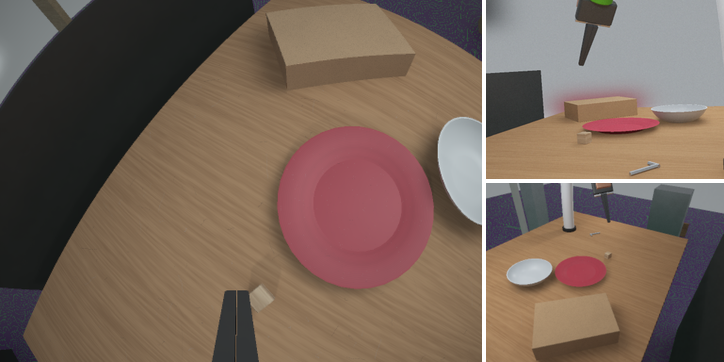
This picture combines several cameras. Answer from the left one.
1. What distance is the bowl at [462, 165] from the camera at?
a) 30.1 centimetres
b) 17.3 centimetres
a
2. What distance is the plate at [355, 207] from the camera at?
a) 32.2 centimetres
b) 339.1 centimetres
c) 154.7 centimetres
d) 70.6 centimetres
a
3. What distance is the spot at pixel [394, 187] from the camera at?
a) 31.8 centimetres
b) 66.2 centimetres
a
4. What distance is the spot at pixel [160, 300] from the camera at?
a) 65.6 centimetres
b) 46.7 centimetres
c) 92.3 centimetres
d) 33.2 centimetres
d
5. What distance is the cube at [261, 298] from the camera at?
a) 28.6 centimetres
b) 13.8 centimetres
a
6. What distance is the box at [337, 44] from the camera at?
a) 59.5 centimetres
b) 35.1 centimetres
b
